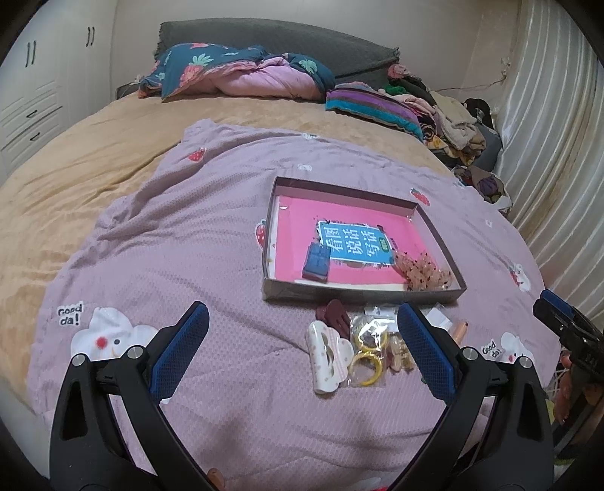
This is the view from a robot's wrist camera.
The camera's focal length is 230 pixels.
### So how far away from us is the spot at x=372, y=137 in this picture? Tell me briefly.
From where the picture was taken, the spot at x=372, y=137 is about 34.7 inches away.

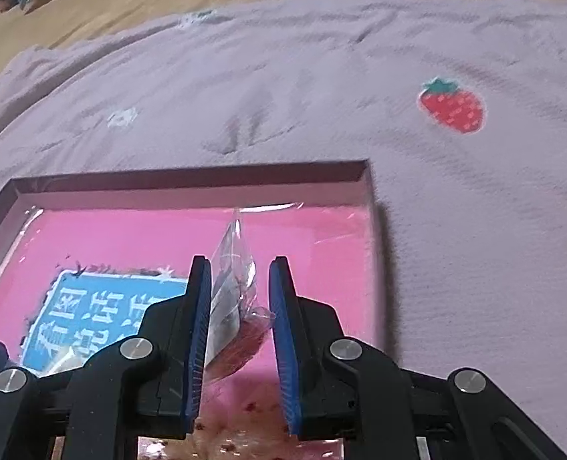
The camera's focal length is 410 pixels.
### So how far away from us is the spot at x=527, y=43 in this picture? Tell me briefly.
From where the picture was taken, the spot at x=527, y=43 is about 13.8 inches away.

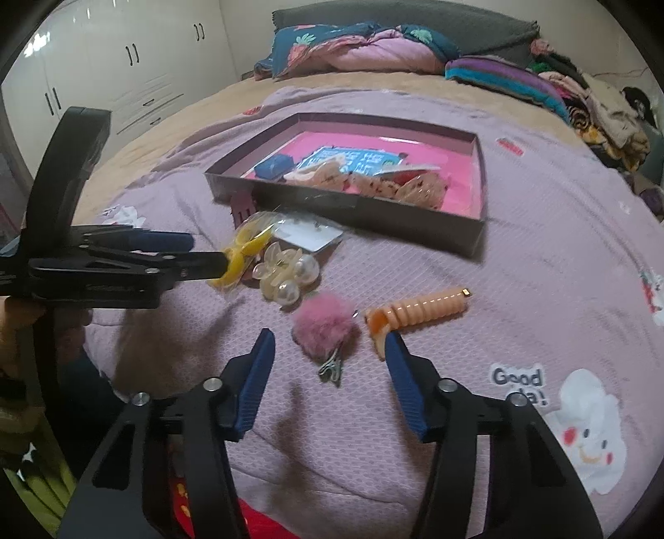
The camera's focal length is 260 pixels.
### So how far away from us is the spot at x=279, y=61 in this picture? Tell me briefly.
From where the picture was taken, the spot at x=279, y=61 is about 39.6 inches away.

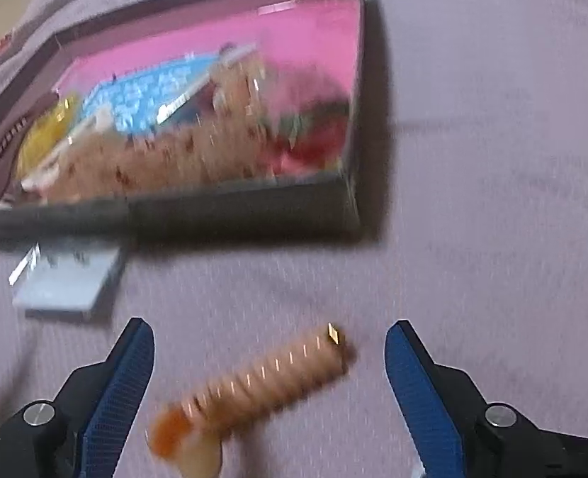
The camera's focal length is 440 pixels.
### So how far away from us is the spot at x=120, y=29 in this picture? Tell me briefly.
From where the picture was taken, the spot at x=120, y=29 is about 13.5 inches away.

